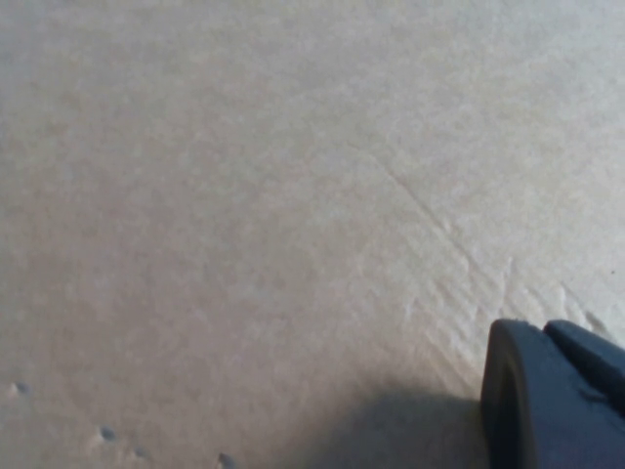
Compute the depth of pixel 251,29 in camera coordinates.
15.6 cm

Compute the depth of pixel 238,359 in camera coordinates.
10.7 cm

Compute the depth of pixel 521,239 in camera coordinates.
13.6 cm

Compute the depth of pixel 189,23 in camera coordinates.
15.2 cm

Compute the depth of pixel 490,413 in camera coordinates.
11.2 cm

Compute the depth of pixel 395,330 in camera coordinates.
11.6 cm

